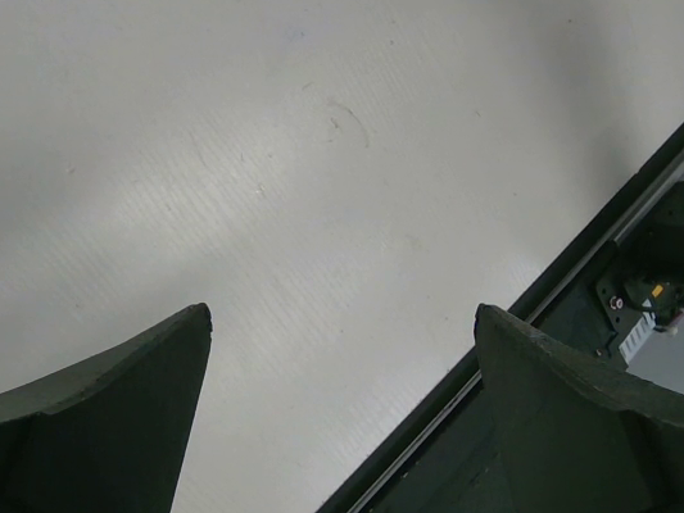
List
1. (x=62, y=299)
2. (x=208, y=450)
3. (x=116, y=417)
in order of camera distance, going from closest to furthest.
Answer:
1. (x=116, y=417)
2. (x=62, y=299)
3. (x=208, y=450)

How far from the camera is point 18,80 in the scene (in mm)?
291

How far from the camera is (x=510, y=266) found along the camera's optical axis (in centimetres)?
46.9

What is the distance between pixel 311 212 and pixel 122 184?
0.130 meters

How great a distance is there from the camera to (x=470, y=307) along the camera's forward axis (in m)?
0.450

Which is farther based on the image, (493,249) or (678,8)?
(678,8)

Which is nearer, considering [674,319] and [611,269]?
[611,269]

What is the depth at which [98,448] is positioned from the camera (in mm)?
84

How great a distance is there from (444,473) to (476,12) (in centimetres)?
40.7

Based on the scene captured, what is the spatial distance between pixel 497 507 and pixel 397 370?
0.182 metres

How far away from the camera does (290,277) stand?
37.1 centimetres

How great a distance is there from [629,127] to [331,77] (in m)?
0.357

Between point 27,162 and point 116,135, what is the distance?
2.04 inches

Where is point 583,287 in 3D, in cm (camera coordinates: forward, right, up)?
(51.0, 24.7, -3.2)

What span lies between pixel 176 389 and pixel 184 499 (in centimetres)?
26.9

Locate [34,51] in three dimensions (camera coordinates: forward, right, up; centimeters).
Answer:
(29.3, -18.0, 11.9)

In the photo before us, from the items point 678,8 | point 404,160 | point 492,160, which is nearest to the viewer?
point 404,160

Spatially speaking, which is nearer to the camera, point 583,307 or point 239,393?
point 239,393

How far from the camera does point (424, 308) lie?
0.427 m

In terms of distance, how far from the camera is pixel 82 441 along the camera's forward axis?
0.260ft

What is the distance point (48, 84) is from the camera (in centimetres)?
29.7

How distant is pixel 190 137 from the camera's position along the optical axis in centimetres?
33.5

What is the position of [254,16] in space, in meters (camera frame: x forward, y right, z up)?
(0.350, -0.061, 0.167)
